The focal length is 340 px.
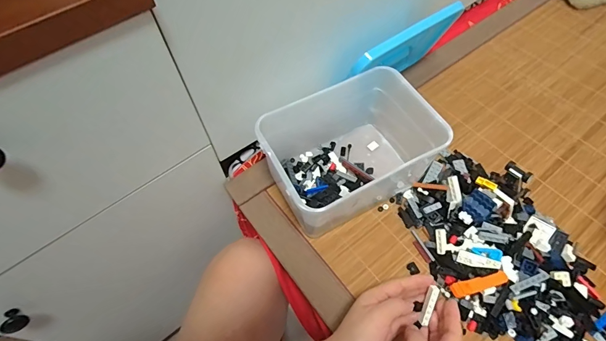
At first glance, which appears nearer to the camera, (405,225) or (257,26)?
(257,26)

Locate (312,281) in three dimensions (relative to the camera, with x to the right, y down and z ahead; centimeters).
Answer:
(1.3, 14.6, 45.1)

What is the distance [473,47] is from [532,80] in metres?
0.12

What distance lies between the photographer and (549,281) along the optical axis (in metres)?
0.41

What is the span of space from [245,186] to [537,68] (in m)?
0.58

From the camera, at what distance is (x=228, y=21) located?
1.257ft

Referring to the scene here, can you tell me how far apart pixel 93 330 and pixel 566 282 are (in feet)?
2.19

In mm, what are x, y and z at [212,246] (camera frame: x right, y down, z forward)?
(-161, 136, 611)

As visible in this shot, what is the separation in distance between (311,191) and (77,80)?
292mm

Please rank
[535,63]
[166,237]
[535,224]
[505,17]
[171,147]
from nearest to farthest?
[171,147] → [535,224] → [166,237] → [535,63] → [505,17]

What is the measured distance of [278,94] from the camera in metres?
0.51

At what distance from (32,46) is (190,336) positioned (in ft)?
1.25

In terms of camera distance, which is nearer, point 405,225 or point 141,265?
point 405,225

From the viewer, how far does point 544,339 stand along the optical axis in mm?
390

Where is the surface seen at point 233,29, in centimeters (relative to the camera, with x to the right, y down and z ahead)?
(-8.0, -16.1, 39.5)

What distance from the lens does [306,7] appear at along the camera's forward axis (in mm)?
465

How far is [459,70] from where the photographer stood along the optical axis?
25.38 inches

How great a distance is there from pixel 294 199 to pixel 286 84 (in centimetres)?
20.2

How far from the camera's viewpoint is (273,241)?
19.01 inches

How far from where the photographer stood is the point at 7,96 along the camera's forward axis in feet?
0.92

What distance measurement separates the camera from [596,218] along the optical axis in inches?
18.98

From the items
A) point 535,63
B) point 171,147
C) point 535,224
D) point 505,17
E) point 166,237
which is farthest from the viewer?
point 505,17

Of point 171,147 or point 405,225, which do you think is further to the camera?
point 405,225
